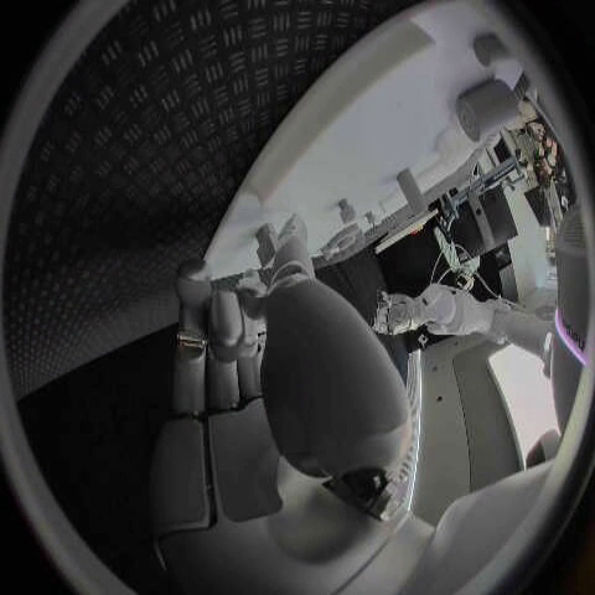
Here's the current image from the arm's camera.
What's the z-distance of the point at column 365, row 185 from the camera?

120 mm

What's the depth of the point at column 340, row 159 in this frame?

79 mm

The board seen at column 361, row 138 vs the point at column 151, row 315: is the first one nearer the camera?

Yes

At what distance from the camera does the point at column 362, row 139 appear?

69 mm

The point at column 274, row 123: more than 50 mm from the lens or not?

Yes

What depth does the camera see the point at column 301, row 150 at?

66 mm

